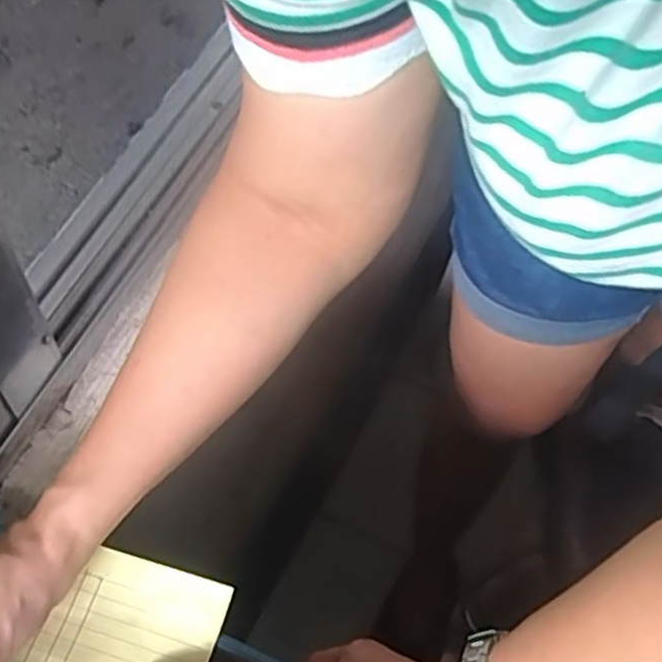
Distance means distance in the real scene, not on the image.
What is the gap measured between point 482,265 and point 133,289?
0.268 metres

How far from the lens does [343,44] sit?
30.6 cm

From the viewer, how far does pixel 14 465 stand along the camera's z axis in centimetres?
43.9

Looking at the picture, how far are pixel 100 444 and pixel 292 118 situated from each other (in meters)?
0.167

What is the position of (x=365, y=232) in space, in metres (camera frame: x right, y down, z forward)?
(0.015, -0.042, 0.391)

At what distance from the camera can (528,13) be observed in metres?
0.234

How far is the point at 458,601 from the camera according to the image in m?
1.081

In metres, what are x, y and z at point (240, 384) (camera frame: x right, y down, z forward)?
(-0.046, 0.030, 0.380)

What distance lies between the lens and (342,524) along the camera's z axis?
121.7 centimetres

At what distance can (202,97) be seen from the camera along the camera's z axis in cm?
63.3

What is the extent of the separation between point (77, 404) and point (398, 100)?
0.883ft

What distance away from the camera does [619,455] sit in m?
0.714

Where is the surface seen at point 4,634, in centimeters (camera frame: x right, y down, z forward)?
(-14.6, 13.5, 30.7)

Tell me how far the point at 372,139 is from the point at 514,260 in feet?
0.911

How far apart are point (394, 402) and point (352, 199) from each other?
994mm

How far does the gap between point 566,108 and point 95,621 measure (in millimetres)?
306

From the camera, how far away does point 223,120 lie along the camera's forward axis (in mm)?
615

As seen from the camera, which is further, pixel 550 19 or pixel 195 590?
pixel 195 590

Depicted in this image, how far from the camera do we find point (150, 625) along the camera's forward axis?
36.4cm
